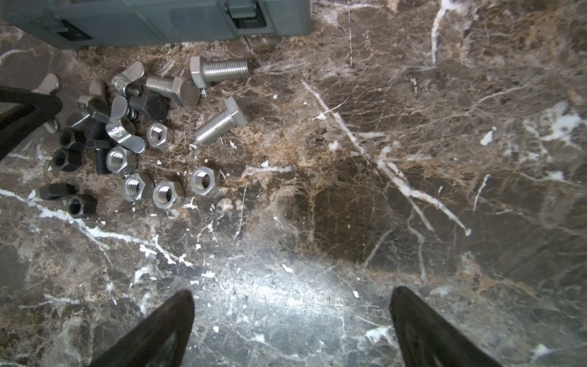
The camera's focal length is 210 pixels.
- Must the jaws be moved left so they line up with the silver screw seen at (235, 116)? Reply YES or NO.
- YES.
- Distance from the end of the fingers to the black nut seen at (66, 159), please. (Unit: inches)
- Approximately 10.8 inches.
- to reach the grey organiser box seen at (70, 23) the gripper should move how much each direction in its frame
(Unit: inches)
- Left: 8.2 inches, up: 4.9 inches, forward: 6.6 inches.
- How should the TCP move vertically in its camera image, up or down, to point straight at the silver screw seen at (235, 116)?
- Up.
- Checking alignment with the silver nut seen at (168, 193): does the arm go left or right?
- Left.
